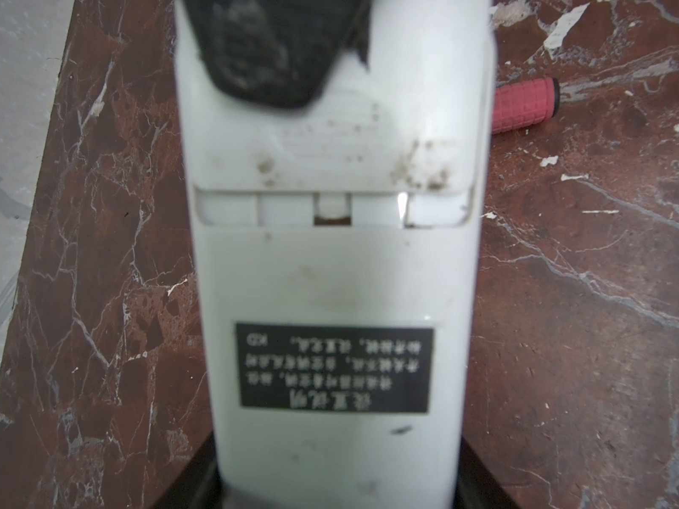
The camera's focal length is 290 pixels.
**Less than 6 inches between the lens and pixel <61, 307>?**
no

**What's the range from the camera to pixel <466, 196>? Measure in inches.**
The camera's distance to pixel <466, 196> comes out to 2.0 inches.

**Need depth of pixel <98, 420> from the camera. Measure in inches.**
Measured from the camera, pixel <98, 420> is 11.3 inches away.

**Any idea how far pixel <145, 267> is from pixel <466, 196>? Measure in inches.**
Straight-line distance, pixel <145, 267> to pixel <466, 196>: 12.4 inches.

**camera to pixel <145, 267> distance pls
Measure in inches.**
Relative to the camera, pixel <145, 267> sits at a depth of 11.1 inches.

